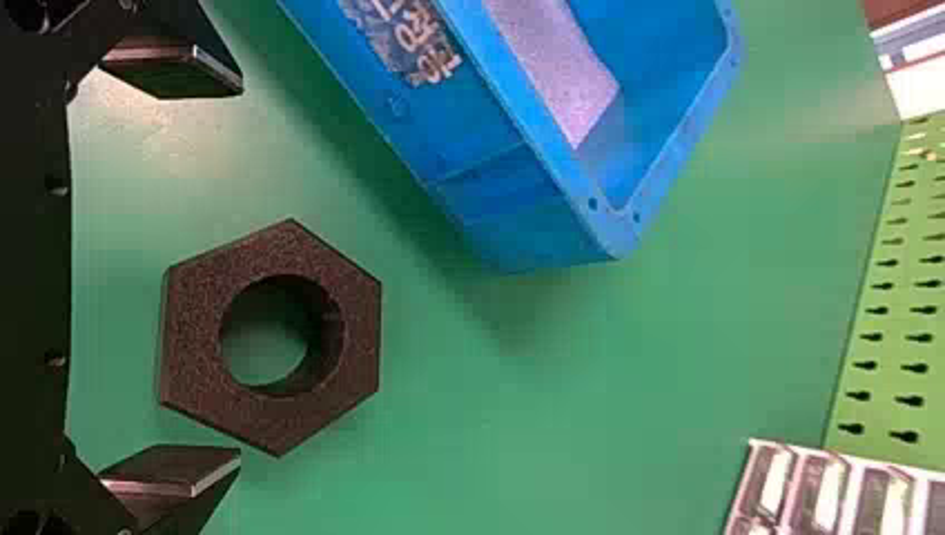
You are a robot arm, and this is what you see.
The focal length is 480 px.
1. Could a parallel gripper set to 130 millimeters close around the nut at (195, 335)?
Yes
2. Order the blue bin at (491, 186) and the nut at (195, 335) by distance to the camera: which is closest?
The nut, I think.
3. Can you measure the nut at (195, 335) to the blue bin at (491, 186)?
Close to 15.3 centimeters.
